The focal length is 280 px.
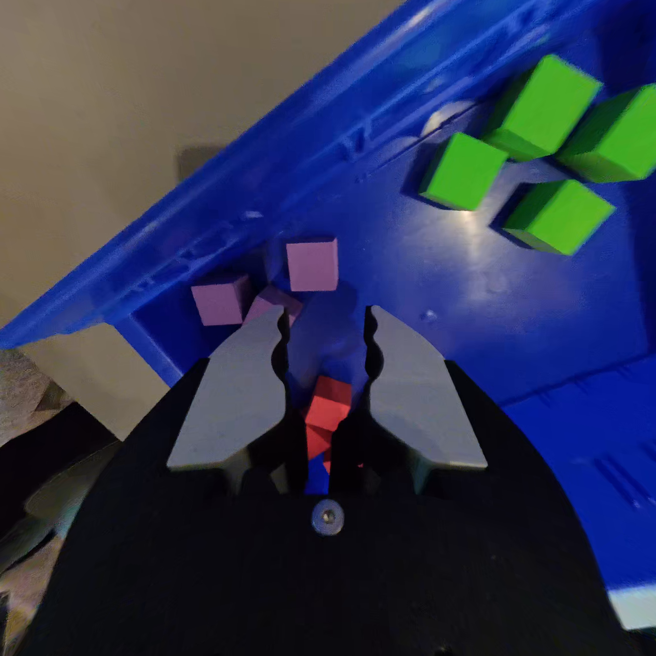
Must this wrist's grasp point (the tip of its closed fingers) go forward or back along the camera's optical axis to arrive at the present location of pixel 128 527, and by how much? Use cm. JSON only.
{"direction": "back", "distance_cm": 9.3}

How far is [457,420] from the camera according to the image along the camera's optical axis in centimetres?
7.3

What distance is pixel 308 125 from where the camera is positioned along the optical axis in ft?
0.210

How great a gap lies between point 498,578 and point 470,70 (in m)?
0.130

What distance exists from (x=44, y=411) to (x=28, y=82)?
35.3 cm

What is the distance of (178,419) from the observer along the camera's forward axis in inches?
2.83

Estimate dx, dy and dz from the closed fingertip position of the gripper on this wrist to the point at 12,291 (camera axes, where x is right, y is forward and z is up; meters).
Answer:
(-0.232, 0.058, 0.019)

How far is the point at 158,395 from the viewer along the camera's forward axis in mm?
230

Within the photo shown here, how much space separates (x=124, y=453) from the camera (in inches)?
2.53

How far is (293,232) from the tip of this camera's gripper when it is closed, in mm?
57

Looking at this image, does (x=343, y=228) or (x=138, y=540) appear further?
(x=343, y=228)

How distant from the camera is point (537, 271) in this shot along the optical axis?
0.532 feet

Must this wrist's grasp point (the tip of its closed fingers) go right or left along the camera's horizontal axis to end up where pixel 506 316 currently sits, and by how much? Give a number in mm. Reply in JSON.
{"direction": "right", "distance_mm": 114}

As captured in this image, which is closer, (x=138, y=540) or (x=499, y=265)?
(x=138, y=540)

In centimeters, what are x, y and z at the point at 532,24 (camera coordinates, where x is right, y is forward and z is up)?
(5.5, 7.4, 8.1)

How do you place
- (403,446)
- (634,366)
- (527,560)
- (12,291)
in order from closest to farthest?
(527,560), (403,446), (634,366), (12,291)

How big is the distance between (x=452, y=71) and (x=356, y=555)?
0.121 meters

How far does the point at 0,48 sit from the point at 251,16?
13.6 centimetres

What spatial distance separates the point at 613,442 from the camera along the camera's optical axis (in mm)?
152

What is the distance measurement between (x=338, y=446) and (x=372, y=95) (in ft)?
0.668

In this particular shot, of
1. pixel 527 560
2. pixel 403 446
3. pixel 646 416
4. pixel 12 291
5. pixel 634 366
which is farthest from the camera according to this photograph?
pixel 12 291

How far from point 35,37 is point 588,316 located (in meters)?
0.341

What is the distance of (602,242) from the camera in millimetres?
152

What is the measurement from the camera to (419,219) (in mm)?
156

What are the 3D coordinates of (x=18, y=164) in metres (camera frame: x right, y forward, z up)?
(-0.187, 0.166, 0.099)

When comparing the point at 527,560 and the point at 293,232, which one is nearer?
the point at 527,560

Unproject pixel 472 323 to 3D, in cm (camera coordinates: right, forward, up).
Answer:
(9.4, 17.9, 0.3)
